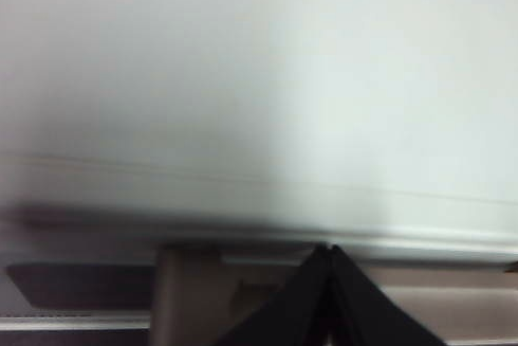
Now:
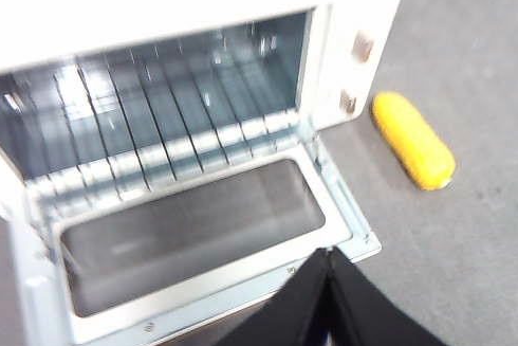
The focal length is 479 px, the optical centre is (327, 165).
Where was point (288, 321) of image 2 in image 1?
on the gripper
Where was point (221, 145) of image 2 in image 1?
hidden
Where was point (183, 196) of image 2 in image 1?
out of view
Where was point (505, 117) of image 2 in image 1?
out of view
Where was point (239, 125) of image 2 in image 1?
hidden
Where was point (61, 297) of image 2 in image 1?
out of view
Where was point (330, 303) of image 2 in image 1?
on the gripper
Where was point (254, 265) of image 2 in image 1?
out of view
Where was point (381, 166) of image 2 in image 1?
out of view
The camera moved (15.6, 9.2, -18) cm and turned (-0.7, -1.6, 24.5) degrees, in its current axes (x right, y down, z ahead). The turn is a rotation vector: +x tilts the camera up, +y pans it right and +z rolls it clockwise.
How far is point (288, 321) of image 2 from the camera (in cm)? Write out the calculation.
In image 1: it moves with the camera, so can't triangulate
Estimated depth: about 8.9 cm
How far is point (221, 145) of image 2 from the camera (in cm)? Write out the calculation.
In image 1: hidden, so can't triangulate
Estimated depth: about 47.5 cm
